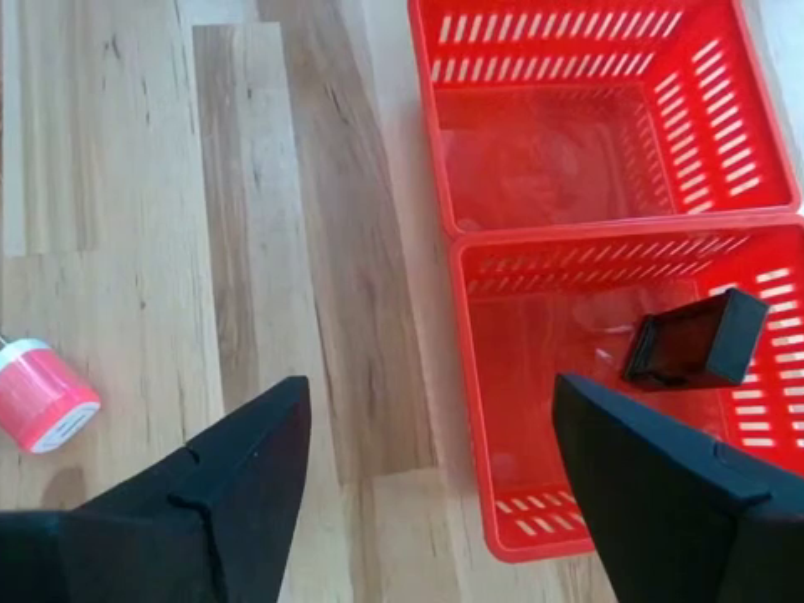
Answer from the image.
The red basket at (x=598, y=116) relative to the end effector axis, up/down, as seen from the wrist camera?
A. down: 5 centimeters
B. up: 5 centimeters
B
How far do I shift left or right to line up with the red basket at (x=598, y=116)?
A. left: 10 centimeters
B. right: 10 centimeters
B
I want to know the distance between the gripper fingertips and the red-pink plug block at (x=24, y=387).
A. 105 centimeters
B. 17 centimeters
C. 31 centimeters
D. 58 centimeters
B
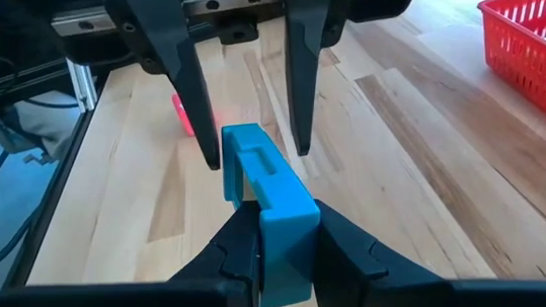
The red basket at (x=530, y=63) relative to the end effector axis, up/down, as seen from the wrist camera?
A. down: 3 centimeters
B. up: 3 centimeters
B
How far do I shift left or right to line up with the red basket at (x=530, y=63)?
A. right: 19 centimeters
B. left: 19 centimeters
A
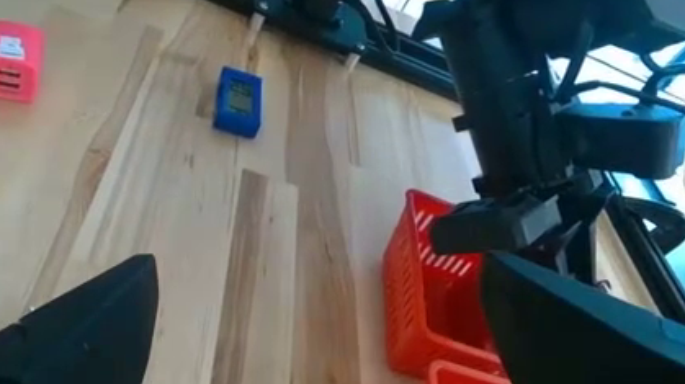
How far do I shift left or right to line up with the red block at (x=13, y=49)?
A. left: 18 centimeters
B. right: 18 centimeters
A
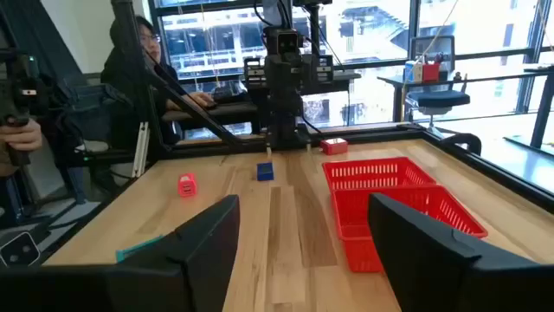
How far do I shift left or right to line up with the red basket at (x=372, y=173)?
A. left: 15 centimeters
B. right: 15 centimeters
B
